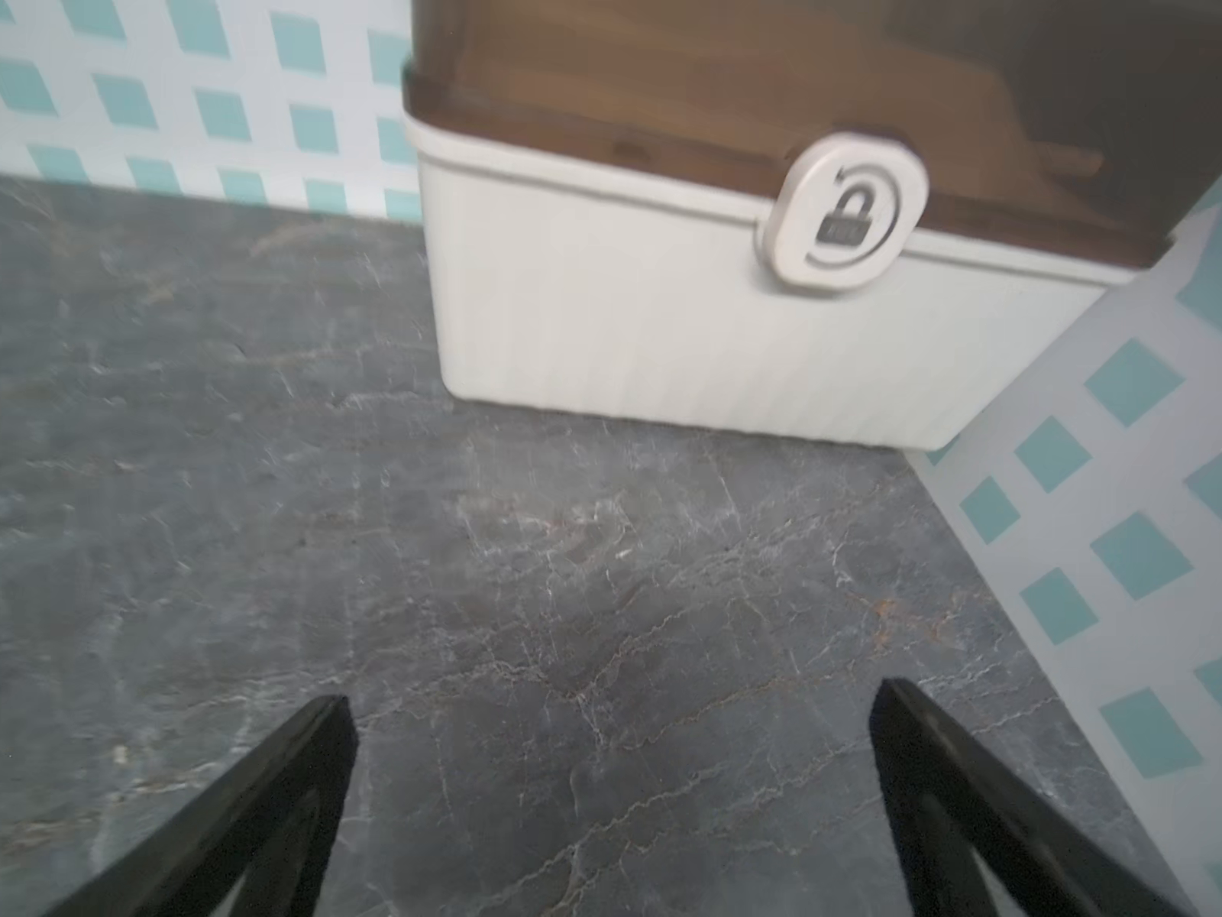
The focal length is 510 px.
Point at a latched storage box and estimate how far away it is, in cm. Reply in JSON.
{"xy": [672, 318], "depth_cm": 23.5}
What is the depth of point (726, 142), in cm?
18.2
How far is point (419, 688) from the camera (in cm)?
18.8
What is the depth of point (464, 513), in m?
0.24
